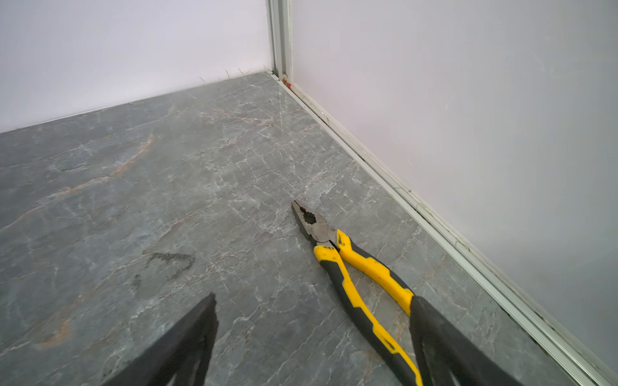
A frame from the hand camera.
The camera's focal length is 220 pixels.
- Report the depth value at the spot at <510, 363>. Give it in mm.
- Around 162 millimetres.
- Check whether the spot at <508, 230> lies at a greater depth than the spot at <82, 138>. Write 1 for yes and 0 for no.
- 0
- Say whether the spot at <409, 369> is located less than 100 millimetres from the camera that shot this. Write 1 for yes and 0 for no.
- 0
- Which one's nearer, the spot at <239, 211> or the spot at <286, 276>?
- The spot at <286, 276>, by the look of it.
